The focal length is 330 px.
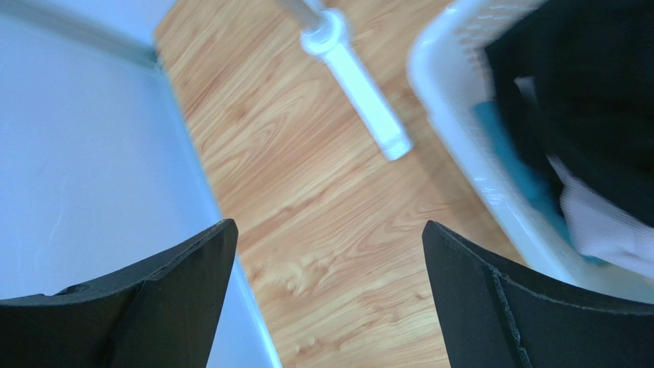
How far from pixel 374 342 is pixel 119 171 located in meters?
0.42

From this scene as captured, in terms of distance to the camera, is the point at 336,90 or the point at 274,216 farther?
the point at 274,216

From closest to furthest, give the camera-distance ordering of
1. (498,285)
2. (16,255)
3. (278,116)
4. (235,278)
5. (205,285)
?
(498,285), (205,285), (16,255), (278,116), (235,278)

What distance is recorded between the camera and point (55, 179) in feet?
1.32

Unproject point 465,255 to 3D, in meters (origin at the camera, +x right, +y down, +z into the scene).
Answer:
(0.041, 0.021, 0.102)

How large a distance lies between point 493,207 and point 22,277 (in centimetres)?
44.4

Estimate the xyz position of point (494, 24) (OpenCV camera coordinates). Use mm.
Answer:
(132, -132, 266)

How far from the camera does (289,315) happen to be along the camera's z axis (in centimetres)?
43.8

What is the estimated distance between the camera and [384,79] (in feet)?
1.27

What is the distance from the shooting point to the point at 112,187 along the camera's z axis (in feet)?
1.48

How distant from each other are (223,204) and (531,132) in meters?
0.42

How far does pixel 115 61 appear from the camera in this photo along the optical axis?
1.897 ft

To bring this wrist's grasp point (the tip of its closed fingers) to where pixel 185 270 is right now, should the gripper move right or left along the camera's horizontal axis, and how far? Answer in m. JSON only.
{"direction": "left", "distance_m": 0.042}

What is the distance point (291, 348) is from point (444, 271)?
1.228 feet

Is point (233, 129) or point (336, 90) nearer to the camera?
point (336, 90)

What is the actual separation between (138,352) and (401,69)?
37.2cm

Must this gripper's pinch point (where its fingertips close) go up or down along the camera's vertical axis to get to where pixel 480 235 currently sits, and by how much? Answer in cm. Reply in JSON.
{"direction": "down", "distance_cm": 2.9}

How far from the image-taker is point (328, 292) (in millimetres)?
411

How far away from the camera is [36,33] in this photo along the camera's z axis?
487mm

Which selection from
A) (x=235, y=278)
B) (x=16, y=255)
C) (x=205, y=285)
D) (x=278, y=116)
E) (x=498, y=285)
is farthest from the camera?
(x=235, y=278)

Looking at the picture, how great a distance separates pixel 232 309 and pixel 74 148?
1.017 feet

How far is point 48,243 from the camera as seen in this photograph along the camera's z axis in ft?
1.19

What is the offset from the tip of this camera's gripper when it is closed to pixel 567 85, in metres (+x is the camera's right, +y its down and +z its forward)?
(0.127, -0.073, 0.027)

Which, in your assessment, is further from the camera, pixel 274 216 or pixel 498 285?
pixel 274 216

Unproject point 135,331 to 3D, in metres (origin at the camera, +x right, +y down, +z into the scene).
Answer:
(-0.043, 0.032, 0.072)

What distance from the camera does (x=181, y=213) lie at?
20.28 inches

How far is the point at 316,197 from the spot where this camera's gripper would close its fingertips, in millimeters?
278
